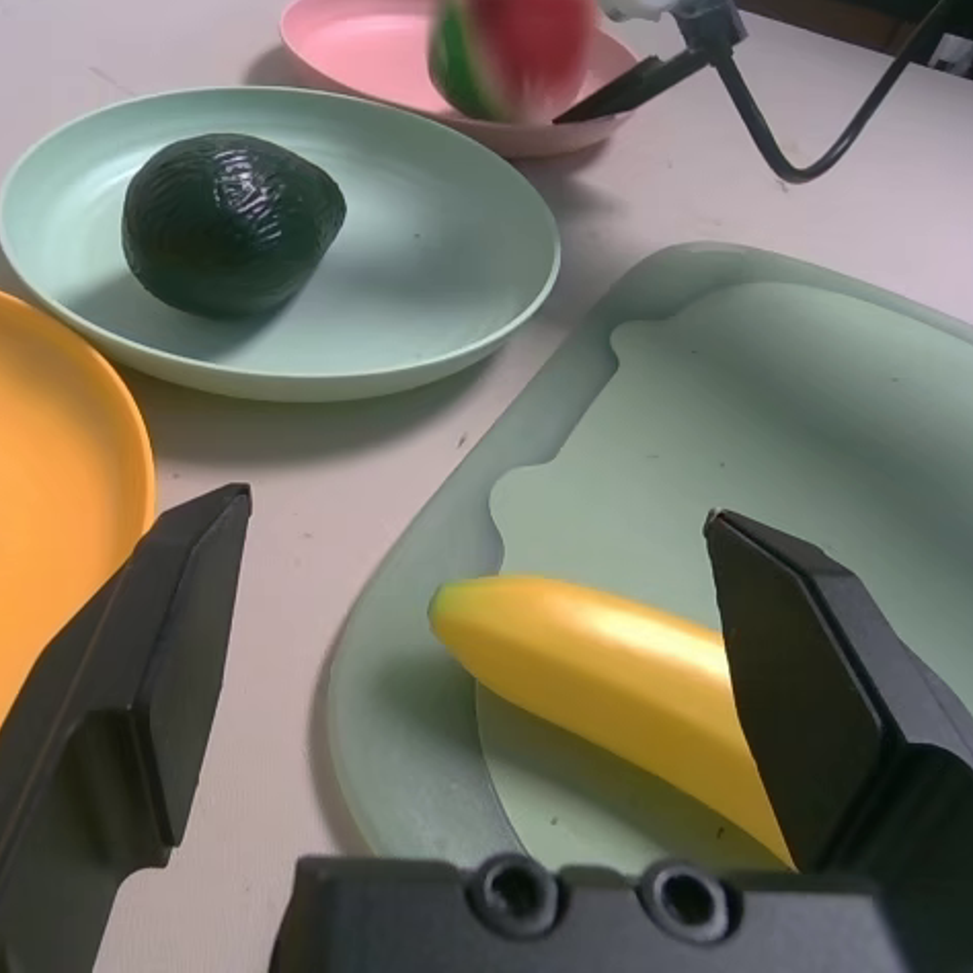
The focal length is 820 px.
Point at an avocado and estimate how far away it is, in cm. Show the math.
Pixel: (232, 218)
Endpoints: (132, 179), (312, 269)
Size in pixels = sqrt((312 - 132)**2 + (269 - 179)**2) = 201 px
Physical size ~ 6.2 cm
Depth = focal length * physical size / size in pixels = 820 * 6.2 / 201 = 25.3 cm
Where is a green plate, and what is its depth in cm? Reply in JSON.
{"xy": [442, 259], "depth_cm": 32.0}
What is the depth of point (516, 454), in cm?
25.3
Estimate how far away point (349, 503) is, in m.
0.23
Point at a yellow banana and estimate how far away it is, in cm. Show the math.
Pixel: (606, 666)
Endpoints: (602, 745), (677, 618)
Size in pixels = sqrt((677 - 602)**2 + (745 - 618)**2) = 147 px
Physical size ~ 3.2 cm
Depth = focal length * physical size / size in pixels = 820 * 3.2 / 147 = 17.9 cm
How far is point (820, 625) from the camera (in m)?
0.09
